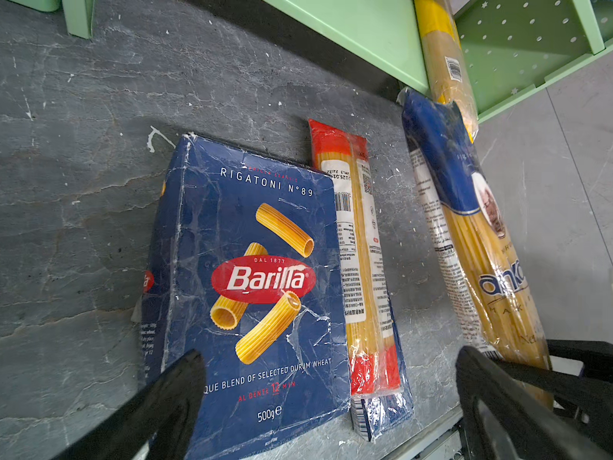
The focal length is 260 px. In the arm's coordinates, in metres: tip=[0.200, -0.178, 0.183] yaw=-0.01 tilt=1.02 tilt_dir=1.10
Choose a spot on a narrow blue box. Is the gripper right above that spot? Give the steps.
Narrow blue box: at (379, 415)
Going straight down, the gripper lands at: (233, 354)
Error right in the image ≈ 0.168 m
Error up in the image ≈ -0.060 m
Image right, in the arm's axes = (cos(yaw), sin(yaw)) = (cos(-0.01), sin(-0.01)) = (1.000, -0.010)
Image up, in the arm's axes = (-sin(yaw), cos(yaw)) = (0.010, 1.000)
Move = error right × image right + error up × image up = 0.168 × (1.000, -0.010) + (-0.060) × (0.010, 1.000) = (0.167, -0.062) m
New position = tip + move = (0.200, -0.178) + (0.167, -0.062) = (0.367, -0.240) m
Distance to move = √(0.167² + (-0.062)²) = 0.178 m
Lined up (within 0.02 m)? 0.178 ≥ 0.02, so no
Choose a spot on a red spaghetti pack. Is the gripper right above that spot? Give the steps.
Red spaghetti pack: at (358, 246)
Going straight down, the gripper lands at: (233, 354)
Error right in the image ≈ 0.117 m
Error up in the image ≈ 0.092 m
Image right, in the arm's axes = (cos(yaw), sin(yaw)) = (cos(-0.01), sin(-0.01)) = (1.000, -0.010)
Image up, in the arm's axes = (-sin(yaw), cos(yaw)) = (0.010, 1.000)
Move = error right × image right + error up × image up = 0.117 × (1.000, -0.010) + 0.092 × (0.010, 1.000) = (0.118, 0.091) m
New position = tip + move = (0.200, -0.178) + (0.118, 0.091) = (0.318, -0.087) m
Distance to move = √(0.118² + 0.091²) = 0.149 m
Lined up (within 0.02 m)? 0.149 ≥ 0.02, so no
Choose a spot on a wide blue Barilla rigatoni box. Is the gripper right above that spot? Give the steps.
Wide blue Barilla rigatoni box: at (250, 279)
Going straight down, the gripper lands at: (233, 354)
Error right in the image ≈ 0.006 m
Error up in the image ≈ 0.049 m
Image right, in the arm's axes = (cos(yaw), sin(yaw)) = (cos(-0.01), sin(-0.01)) = (1.000, -0.010)
Image up, in the arm's axes = (-sin(yaw), cos(yaw)) = (0.010, 1.000)
Move = error right × image right + error up × image up = 0.006 × (1.000, -0.010) + 0.049 × (0.010, 1.000) = (0.006, 0.049) m
New position = tip + move = (0.200, -0.178) + (0.006, 0.049) = (0.206, -0.129) m
Distance to move = √(0.006² + 0.049²) = 0.049 m
Lined up (within 0.02 m)? 0.049 ≥ 0.02, so no
